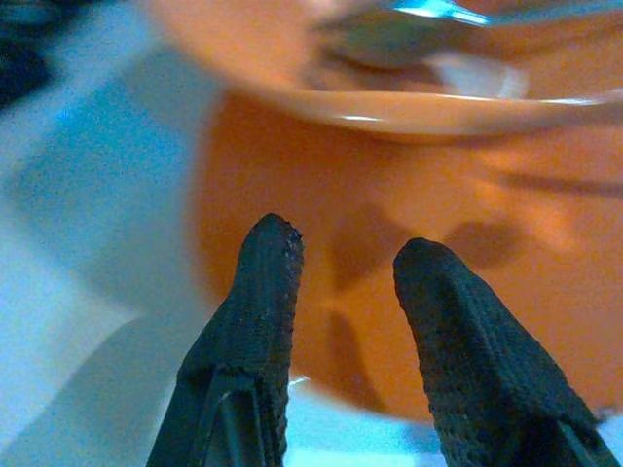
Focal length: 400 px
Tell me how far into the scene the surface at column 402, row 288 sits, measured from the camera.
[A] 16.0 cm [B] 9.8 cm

[B] 9.8 cm

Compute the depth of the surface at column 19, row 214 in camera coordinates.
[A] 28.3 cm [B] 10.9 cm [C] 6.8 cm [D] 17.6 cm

[D] 17.6 cm

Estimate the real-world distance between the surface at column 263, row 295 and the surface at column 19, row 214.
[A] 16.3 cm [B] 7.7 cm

[A] 16.3 cm

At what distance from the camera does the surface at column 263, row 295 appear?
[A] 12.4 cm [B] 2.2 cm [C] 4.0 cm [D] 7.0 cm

[D] 7.0 cm

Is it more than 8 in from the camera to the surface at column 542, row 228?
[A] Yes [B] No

[B] No

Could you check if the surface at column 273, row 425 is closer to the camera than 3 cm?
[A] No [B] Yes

[A] No

